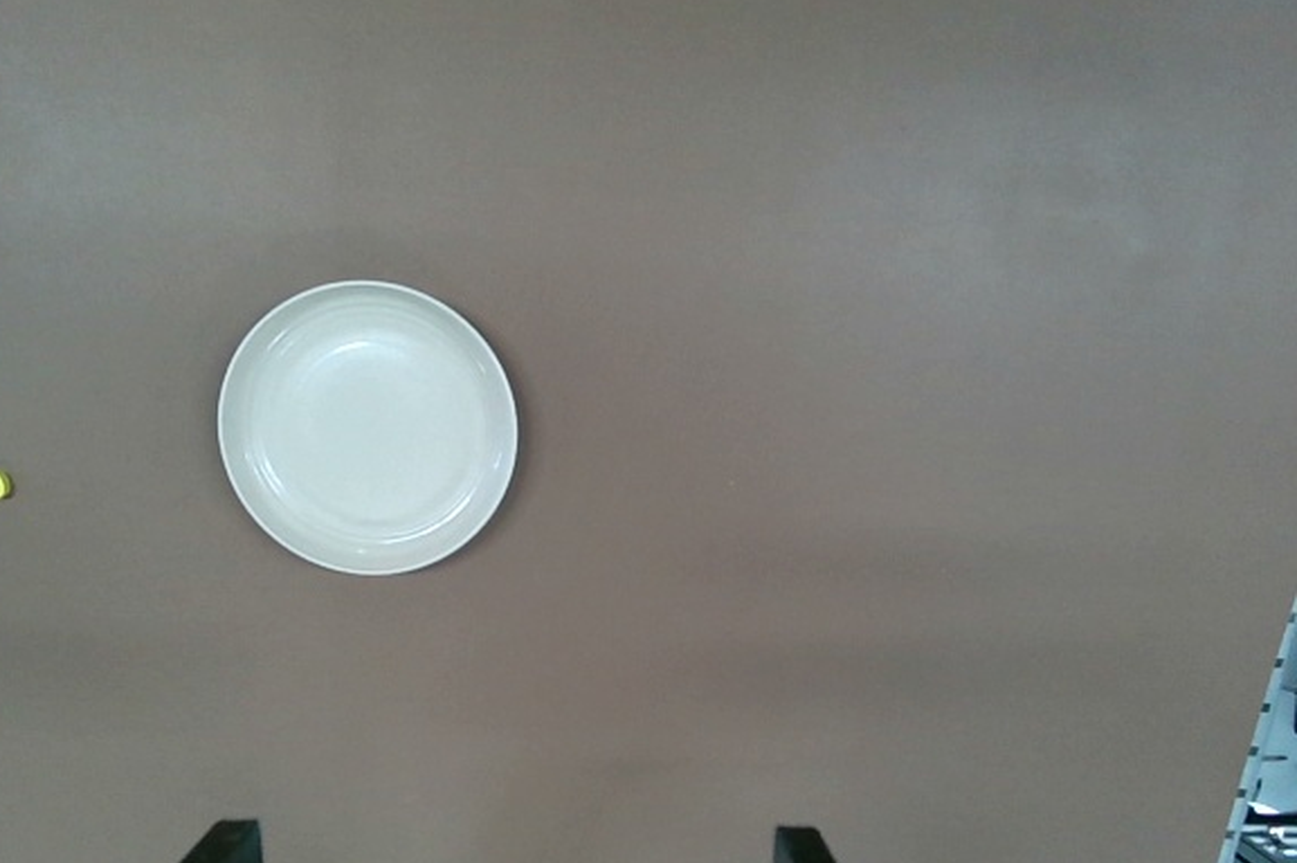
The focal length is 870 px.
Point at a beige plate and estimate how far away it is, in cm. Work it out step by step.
Pixel: (367, 428)
Endpoints: (216, 429), (520, 429)
Apparent size = 520 - 216 = 304 px
True size: about 20.3 cm
Depth = focal length * true size / apparent size = 870 * 20.3 / 304 = 58.1 cm
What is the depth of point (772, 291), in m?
0.61
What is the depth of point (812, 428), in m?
0.63
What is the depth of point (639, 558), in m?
0.65
